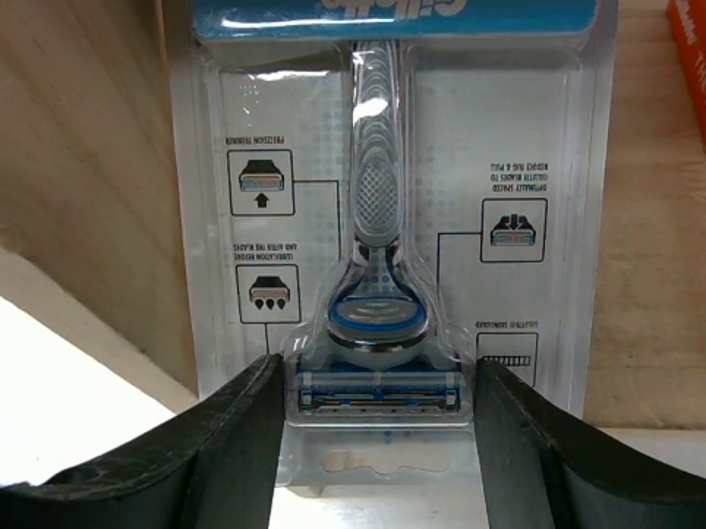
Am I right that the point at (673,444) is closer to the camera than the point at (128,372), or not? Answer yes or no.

No.

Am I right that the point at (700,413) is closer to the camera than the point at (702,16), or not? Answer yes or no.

Yes.

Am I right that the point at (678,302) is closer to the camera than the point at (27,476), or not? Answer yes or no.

Yes.

